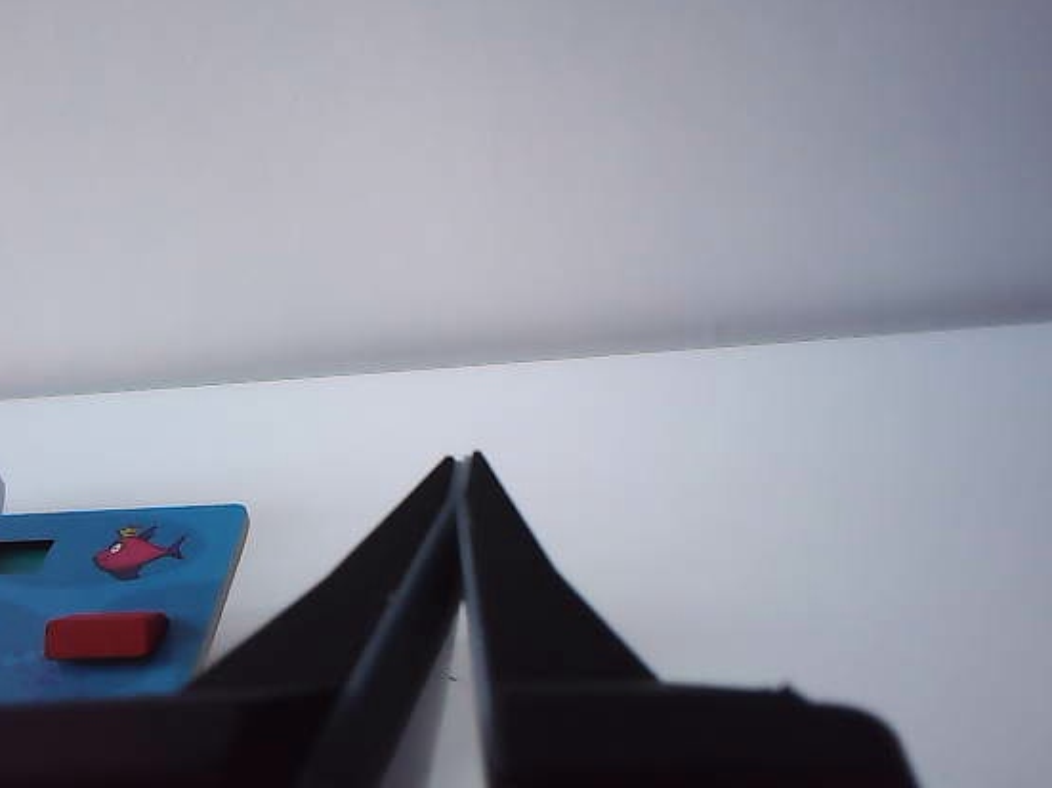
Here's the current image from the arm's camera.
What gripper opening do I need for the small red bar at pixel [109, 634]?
1.4cm.
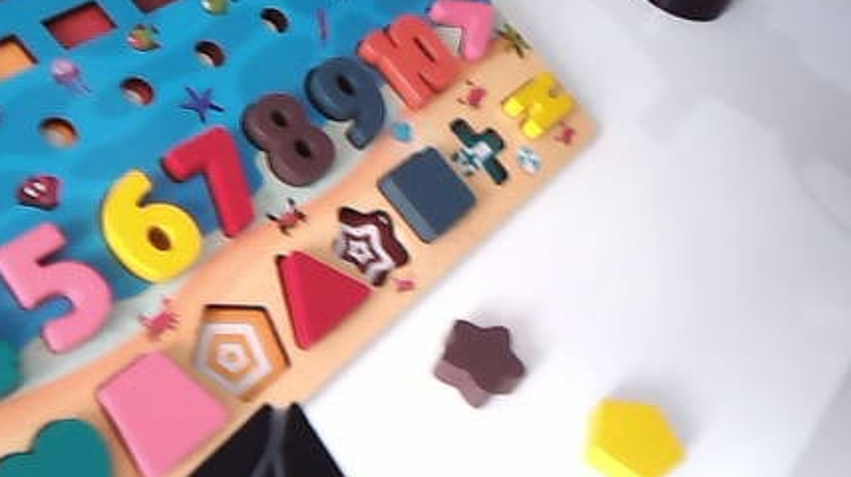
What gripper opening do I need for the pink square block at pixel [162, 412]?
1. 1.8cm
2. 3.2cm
2
